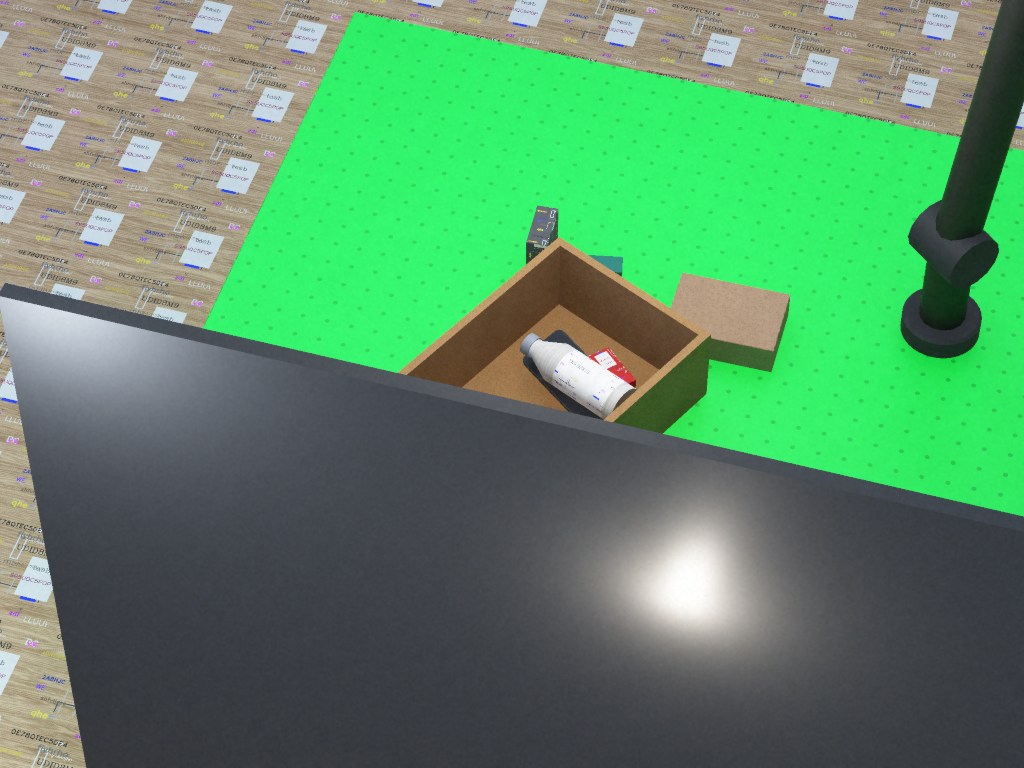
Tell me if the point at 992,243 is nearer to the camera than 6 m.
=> Yes.
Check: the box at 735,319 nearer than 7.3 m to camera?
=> Yes.
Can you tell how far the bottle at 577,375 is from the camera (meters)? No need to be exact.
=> 4.0 m.
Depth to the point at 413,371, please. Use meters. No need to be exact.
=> 4.0 m.
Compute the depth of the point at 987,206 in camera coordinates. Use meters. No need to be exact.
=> 4.0 m.
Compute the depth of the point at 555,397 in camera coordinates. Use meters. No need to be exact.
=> 4.1 m.
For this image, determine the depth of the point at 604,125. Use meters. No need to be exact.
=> 4.5 m.
